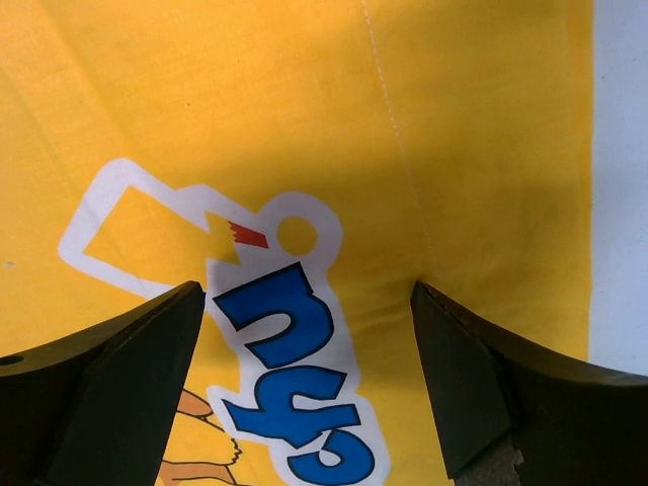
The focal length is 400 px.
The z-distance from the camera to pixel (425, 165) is 0.120 m.
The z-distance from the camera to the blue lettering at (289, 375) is 0.174 m.
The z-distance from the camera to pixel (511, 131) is 0.111 m.
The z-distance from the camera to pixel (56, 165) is 0.140 m.
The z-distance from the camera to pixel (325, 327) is 0.157 m.
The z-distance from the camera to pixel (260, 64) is 0.113 m.
